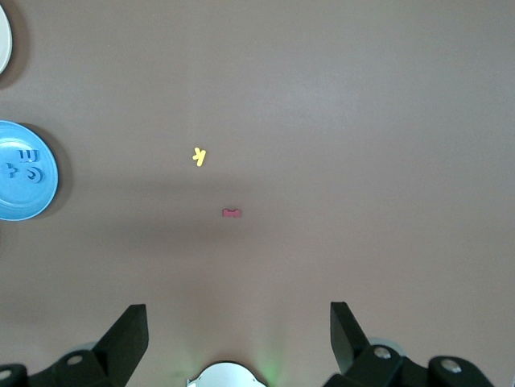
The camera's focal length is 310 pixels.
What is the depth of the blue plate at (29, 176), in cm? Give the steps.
Real size ≈ 17.6 cm
Edge pixels: (28, 129), (28, 218)
Apparent size = 218 - 129 = 89 px
Distance from the camera = focal length × real size / apparent size = 310 × 17.6 / 89 = 61.3 cm
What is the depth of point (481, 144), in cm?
61.9
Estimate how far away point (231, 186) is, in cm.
63.7
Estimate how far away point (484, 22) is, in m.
0.572
